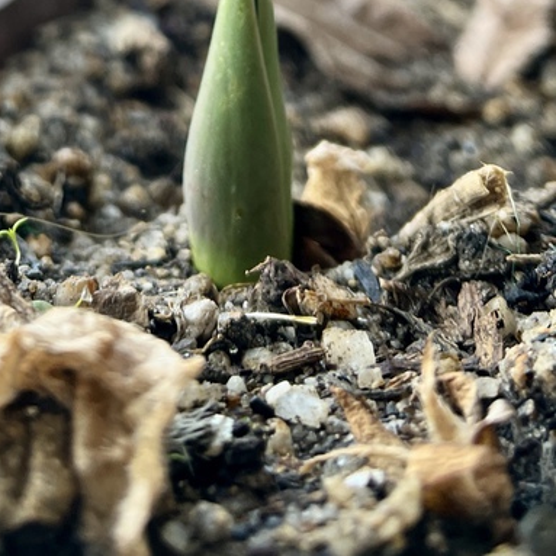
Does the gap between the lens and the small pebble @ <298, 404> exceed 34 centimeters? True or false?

false

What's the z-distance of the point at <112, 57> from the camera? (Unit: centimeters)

It's roughly 33.2 centimeters from the lens.

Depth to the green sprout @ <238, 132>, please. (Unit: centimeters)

Roughly 23.0 centimeters from the viewpoint.

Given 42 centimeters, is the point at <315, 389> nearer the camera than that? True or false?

true

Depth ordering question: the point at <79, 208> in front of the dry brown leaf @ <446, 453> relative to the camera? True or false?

false

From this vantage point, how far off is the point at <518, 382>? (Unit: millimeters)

Approximately 205 millimeters.

